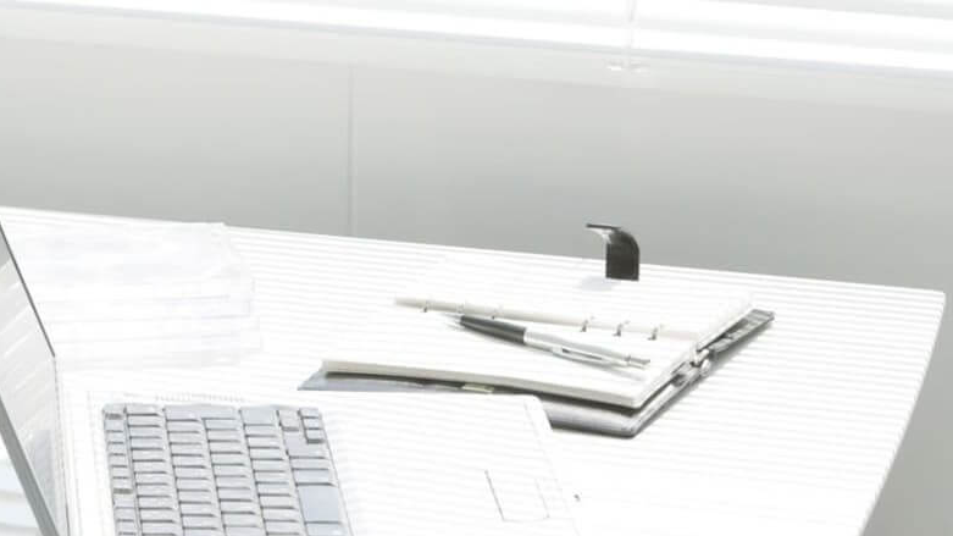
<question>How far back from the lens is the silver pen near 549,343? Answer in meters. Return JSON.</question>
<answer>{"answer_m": 1.426}</answer>
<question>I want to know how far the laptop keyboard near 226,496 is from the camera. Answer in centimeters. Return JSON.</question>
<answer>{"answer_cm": 121.7}</answer>
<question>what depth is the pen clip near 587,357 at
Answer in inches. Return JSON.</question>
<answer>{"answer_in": 55.6}</answer>
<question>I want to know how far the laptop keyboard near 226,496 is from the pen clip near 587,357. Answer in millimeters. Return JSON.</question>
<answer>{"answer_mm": 263}</answer>
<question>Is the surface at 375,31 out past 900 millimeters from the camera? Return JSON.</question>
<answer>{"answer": true}</answer>
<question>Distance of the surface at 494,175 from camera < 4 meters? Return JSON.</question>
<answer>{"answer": true}</answer>
